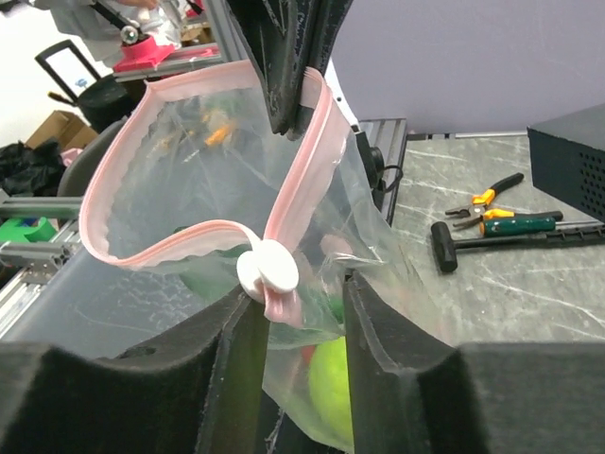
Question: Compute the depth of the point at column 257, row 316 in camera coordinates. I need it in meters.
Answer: ~0.113 m

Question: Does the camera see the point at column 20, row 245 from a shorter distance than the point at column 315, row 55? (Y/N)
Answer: N

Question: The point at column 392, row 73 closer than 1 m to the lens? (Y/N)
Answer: Y

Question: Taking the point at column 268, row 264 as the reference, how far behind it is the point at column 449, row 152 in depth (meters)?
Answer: ~0.556 m

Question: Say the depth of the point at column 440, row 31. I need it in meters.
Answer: ~0.646 m

